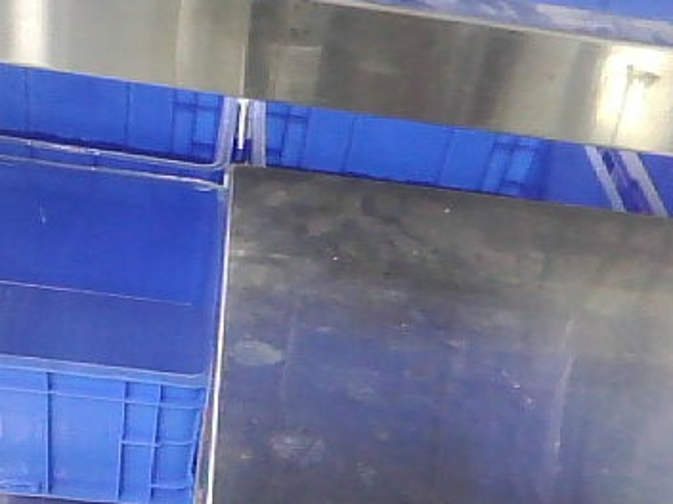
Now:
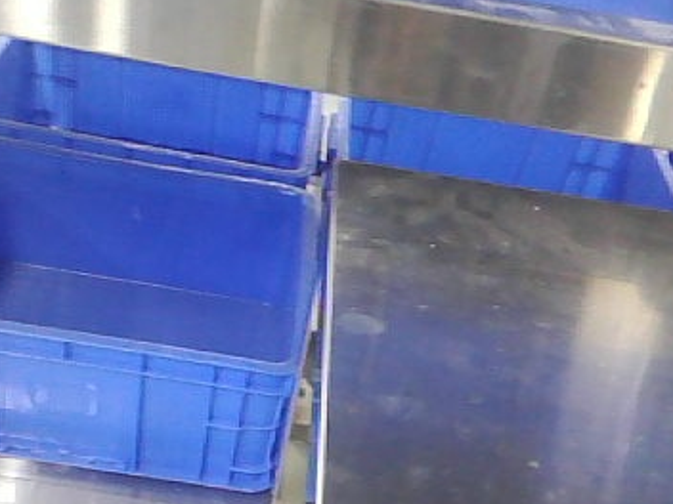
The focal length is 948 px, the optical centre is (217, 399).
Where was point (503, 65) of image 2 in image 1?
[403, 59]
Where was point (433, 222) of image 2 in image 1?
[336, 231]
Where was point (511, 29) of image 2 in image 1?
[410, 20]
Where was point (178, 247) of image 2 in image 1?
[90, 249]
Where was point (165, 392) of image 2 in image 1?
[74, 411]
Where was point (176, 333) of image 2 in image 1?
[92, 340]
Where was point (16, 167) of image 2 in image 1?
out of view
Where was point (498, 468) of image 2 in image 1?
out of view
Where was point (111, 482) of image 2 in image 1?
out of view
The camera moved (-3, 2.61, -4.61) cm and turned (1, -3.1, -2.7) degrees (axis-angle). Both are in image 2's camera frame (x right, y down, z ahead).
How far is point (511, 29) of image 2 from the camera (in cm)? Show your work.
Same point in image 1: (410, 20)
Lens distortion: small
With the camera's turn undone = (410, 20) rotated by (-1, 3.1, 2.7) degrees = (480, 45)
Parallax in x = 480 - 511 = -31 px
Pixels from centre = 480 - 217 = 263 px
Depth = (focal length * move right - pixels from centre * move ahead) / parallax = (948 * (-3) - 263 * (-4.61)) / (-31) = (-2844 - (-1212.43)) / (-31) = -1631.57 / (-31) = 52.6 cm
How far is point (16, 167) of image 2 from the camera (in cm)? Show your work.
Same point in image 1: out of view, so can't triangulate
Estimated depth ~ 107.2 cm
